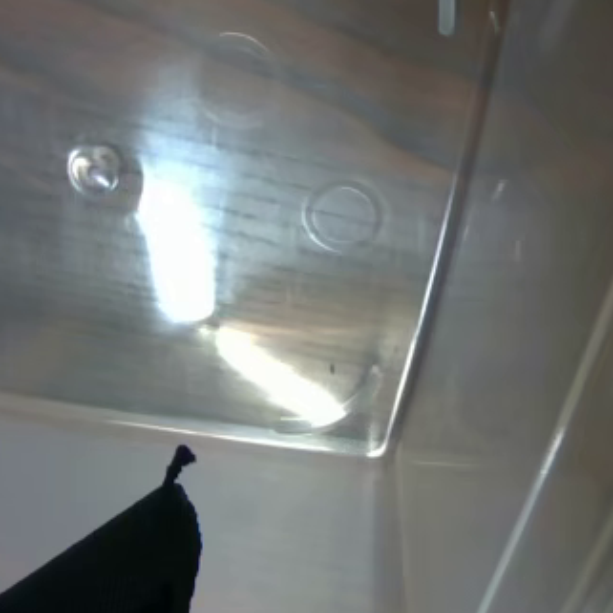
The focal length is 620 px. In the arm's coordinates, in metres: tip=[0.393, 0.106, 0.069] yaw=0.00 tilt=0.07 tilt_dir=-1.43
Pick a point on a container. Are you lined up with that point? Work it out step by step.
Container: at (358, 224)
Going straight down, the gripper lands at: (395, 291)
Offset right in the picture: about -0.009 m
Offset up in the picture: about 0.020 m
Picture right, in the arm's axes = (cos(yaw), sin(yaw)) = (cos(0.00), sin(0.00)) = (1.000, 0.000)
Picture up, in the arm's axes = (-sin(yaw), cos(yaw)) = (0.000, 1.000)
Move = offset right * picture right + offset up * picture up = -0.009 * (1.000, 0.000) + 0.020 * (0.000, 1.000) = (-0.009, 0.020) m
Target = tip + move = (0.393, 0.106) + (-0.009, 0.020) = (0.384, 0.126) m
Distance to move = sqrt((-0.009)^2 + 0.020^2) = 0.022 m
Lined up (within 0.02 m)? 0.022 >= 0.02, so no
